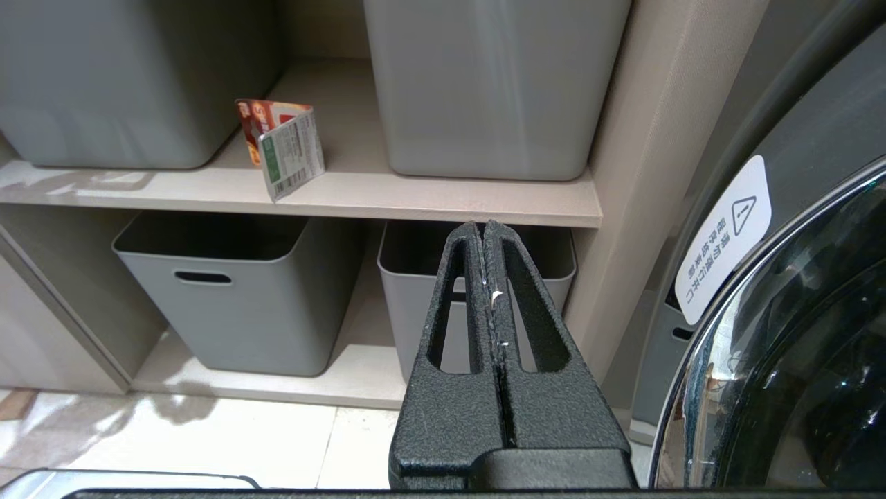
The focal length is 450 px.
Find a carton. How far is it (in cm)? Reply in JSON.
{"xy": [284, 141], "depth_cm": 47.4}
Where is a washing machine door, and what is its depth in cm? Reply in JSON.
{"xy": [796, 346], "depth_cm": 19.3}
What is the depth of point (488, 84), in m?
0.44
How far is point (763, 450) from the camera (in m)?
0.22
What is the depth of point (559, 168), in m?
0.50
